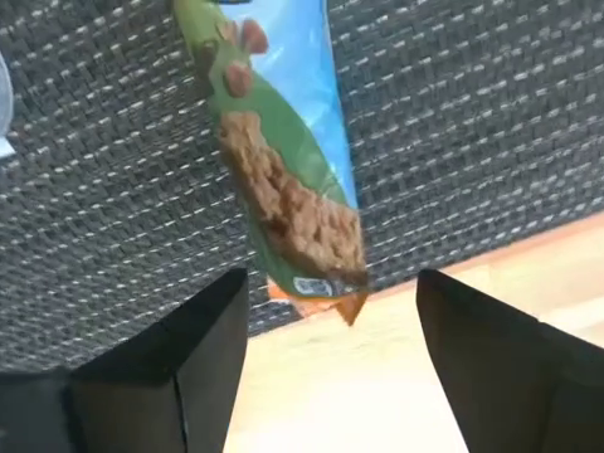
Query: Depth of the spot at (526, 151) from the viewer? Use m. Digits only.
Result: 0.127
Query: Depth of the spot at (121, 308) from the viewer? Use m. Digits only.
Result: 0.143
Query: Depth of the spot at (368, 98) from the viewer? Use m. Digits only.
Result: 0.116
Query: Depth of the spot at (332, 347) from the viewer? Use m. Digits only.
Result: 0.161
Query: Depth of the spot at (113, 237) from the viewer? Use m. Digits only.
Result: 0.130
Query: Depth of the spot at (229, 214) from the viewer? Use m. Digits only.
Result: 0.129
